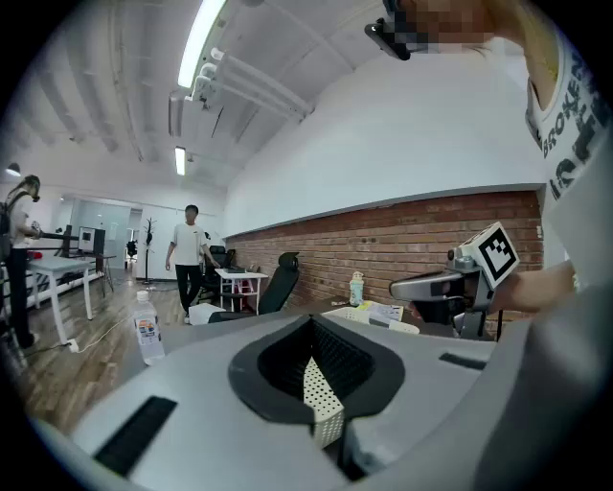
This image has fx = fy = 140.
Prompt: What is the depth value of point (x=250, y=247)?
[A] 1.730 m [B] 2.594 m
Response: B

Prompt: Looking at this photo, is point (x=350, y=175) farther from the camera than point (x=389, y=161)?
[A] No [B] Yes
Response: B

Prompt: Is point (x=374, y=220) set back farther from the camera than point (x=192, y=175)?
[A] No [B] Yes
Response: A

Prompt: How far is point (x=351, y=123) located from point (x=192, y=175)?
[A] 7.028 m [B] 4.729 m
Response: B

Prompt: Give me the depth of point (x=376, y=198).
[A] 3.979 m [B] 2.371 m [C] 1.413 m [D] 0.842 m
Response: D

